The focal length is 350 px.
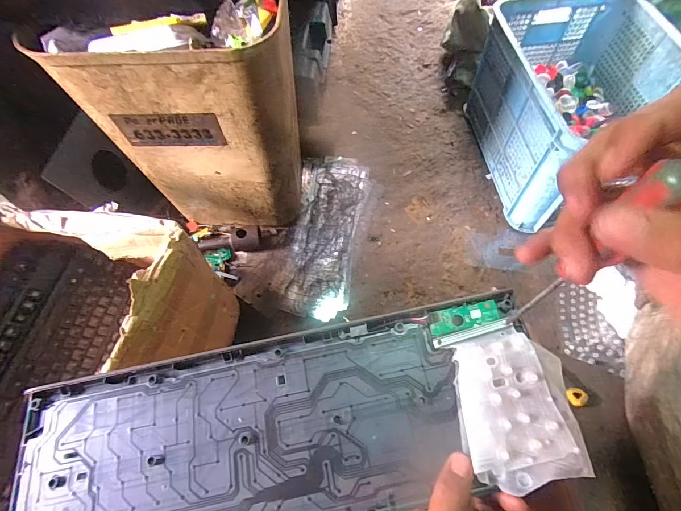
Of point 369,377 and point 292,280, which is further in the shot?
point 292,280

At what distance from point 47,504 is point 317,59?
3.473ft

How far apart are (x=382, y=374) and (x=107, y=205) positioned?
0.501 m

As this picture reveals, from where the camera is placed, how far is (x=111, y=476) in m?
0.279

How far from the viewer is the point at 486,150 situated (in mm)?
980

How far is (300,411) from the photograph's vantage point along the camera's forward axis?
296mm

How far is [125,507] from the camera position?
26.8 centimetres

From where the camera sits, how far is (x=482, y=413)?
276 mm

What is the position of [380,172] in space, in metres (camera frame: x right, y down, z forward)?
(0.114, -0.236, 1.000)

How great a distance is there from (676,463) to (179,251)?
78.0 cm

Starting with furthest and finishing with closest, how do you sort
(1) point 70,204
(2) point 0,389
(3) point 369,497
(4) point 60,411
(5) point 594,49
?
1. (5) point 594,49
2. (1) point 70,204
3. (2) point 0,389
4. (4) point 60,411
5. (3) point 369,497

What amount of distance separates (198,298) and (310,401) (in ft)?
1.063

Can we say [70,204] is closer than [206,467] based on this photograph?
No

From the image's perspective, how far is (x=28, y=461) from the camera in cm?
28.4

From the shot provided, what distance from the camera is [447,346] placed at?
30.8cm

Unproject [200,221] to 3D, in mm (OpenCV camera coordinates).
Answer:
(-351, -85, 882)

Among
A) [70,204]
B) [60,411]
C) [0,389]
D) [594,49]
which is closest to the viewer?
[60,411]

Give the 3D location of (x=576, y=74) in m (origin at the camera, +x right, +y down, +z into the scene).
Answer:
(0.655, -0.502, 0.973)

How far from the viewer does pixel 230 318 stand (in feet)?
2.351

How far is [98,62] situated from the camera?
1.533 ft

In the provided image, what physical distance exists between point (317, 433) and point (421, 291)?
0.596 meters

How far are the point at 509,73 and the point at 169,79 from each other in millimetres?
726

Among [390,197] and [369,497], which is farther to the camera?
[390,197]
